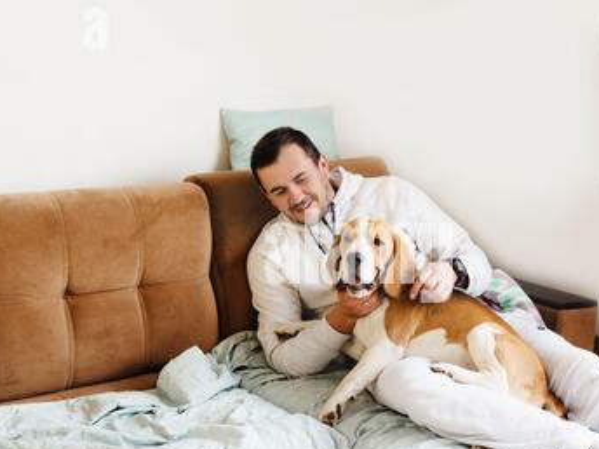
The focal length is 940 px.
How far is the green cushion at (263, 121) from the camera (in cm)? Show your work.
Edge pixels: (223, 138), (335, 126)
True span ≈ 32.9 cm
Apparent span = sqrt((335 - 223)^2 + (138 - 126)^2) = 113 px
Depth = focal length * true span / apparent span = 940 * 32.9 / 113 = 273.7 cm
